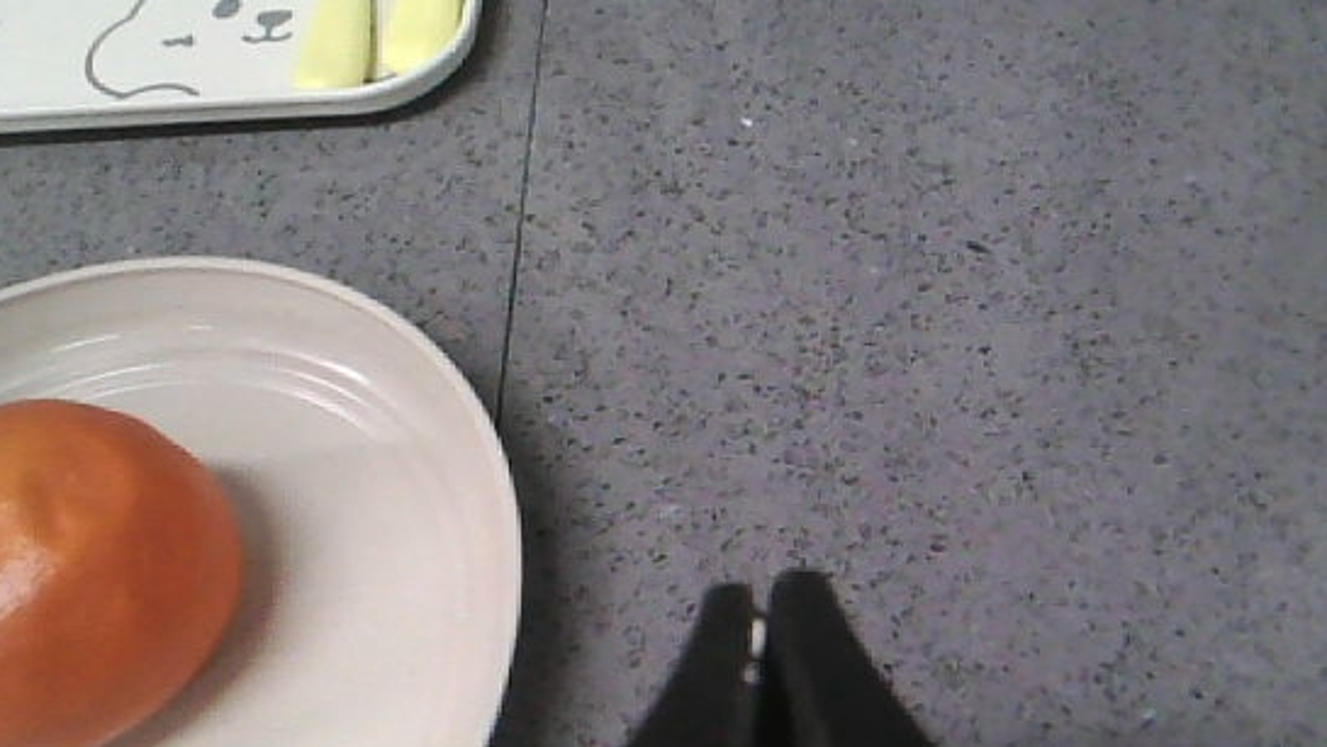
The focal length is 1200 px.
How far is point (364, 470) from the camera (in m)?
0.291
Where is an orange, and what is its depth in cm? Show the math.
Pixel: (115, 538)
Edges: (115, 412), (115, 736)
Size in the image = 736 - 412 = 324 px
Actual size ≈ 6.3 cm
Distance from the camera = focal length * actual size / size in the image = 1200 * 6.3 / 324 = 23.3 cm
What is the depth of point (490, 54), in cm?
38.1
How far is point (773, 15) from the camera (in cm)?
38.4
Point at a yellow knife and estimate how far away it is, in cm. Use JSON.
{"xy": [337, 52], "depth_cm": 37.4}
